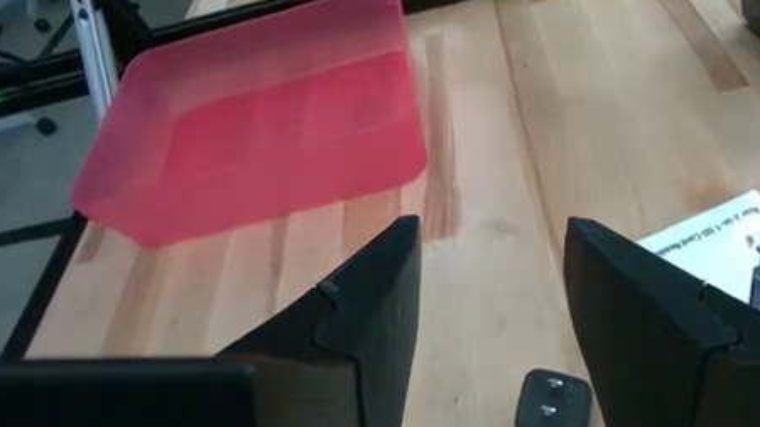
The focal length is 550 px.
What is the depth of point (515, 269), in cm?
33.9
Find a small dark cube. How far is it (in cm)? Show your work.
Position in the image: (551, 409)
Opposite edges: (517, 409), (590, 422)
Apparent span = sqrt((590 - 517)^2 + (422 - 409)^2) = 74 px
Real span ≈ 3.2 cm
Depth = focal length * real span / apparent span = 550 * 3.2 / 74 = 23.8 cm
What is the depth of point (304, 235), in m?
0.398
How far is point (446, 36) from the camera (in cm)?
52.7
